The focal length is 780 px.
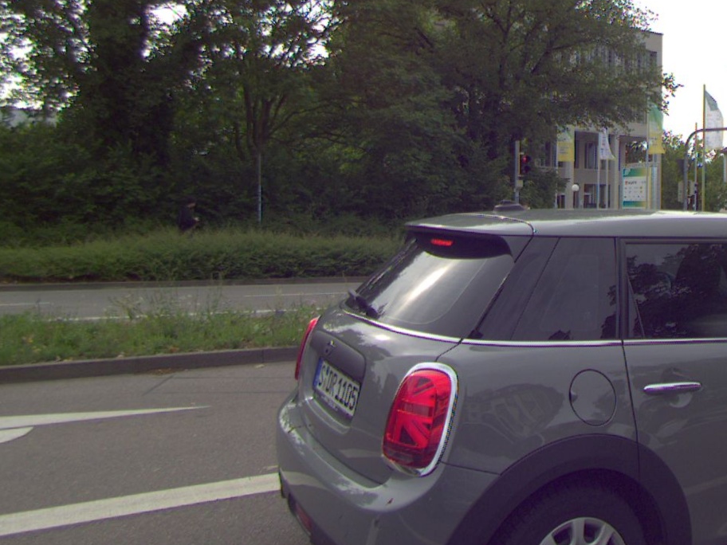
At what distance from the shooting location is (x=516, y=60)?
38.9m

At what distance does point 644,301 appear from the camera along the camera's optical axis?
3.58m

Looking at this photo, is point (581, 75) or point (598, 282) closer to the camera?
point (598, 282)

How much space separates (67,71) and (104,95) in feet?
3.83

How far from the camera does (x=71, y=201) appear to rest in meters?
24.1

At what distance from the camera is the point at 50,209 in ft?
79.8

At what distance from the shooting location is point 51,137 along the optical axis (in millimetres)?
25038

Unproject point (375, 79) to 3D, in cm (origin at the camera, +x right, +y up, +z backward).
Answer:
(48, 693, -2941)

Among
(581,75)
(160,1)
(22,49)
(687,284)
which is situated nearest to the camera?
(687,284)

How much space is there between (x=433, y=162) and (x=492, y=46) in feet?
35.5

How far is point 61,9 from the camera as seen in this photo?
2539 centimetres

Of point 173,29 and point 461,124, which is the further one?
point 461,124

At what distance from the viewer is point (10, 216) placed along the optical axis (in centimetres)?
2357

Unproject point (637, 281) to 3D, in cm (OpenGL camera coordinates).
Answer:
(134, -5, -371)

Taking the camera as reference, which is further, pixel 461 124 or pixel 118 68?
pixel 461 124

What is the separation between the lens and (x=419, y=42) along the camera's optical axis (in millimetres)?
36524

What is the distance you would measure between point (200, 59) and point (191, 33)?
1595mm

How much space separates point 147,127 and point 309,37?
643 cm

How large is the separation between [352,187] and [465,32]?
8.29 metres

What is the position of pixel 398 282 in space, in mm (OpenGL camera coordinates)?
(162, -43, -3482)

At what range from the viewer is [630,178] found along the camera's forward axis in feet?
184

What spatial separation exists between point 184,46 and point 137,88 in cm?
298

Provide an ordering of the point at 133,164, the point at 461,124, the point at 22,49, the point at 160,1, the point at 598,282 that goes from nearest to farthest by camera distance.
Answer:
the point at 598,282 < the point at 22,49 < the point at 133,164 < the point at 160,1 < the point at 461,124
